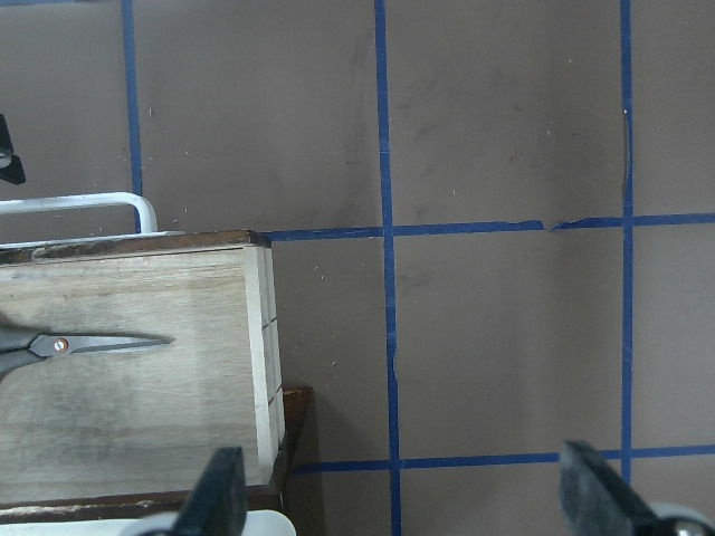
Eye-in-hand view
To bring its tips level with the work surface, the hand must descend 35.9 cm.
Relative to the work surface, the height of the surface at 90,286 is 11.7 cm.
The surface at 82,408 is 12.6 cm above the work surface.
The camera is 51.4 cm above the work surface.
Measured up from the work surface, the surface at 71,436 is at 12.8 cm.
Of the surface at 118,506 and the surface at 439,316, the surface at 439,316 is lower.
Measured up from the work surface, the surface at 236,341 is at 12.2 cm.
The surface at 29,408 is 12.5 cm above the work surface.
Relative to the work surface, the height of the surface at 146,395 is 12.5 cm.
